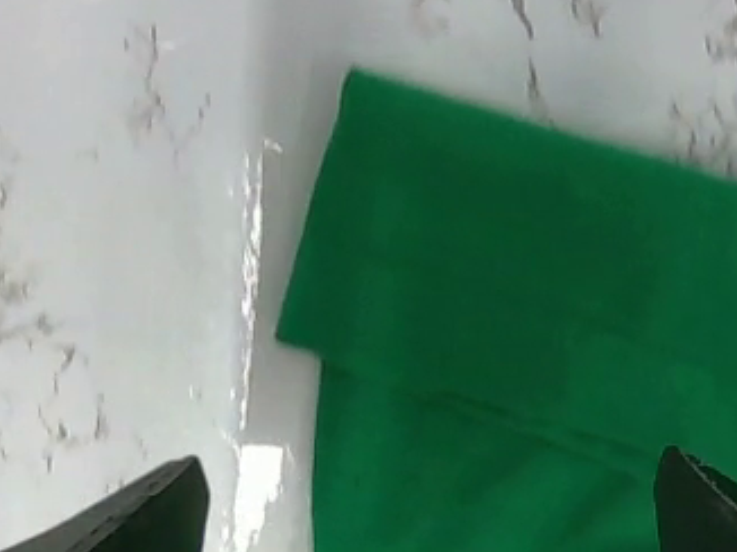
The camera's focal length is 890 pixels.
<question>Determine if the end effector, advanced 70 mm along its pointing direction, would still be short of the cloth at pixel (536, 308).</question>
<answer>No.</answer>
<question>How far do the fingertips need to slide left or right to match up with the cloth at pixel (536, 308)? A rough figure will do.</question>
<answer>Right 21 mm.</answer>
